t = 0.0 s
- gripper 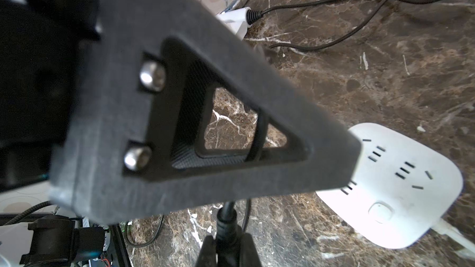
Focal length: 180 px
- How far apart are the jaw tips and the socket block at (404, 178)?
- about 18.2 centimeters
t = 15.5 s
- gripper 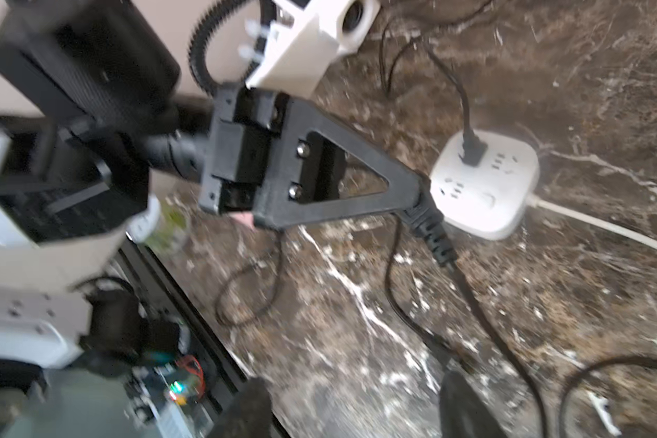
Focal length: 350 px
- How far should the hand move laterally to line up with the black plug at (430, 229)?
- 3.7 centimeters right
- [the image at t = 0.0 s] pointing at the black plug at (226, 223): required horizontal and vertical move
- 0.1 centimeters left, then 1.9 centimeters up
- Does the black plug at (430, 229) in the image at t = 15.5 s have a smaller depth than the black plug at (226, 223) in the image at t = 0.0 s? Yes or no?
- no
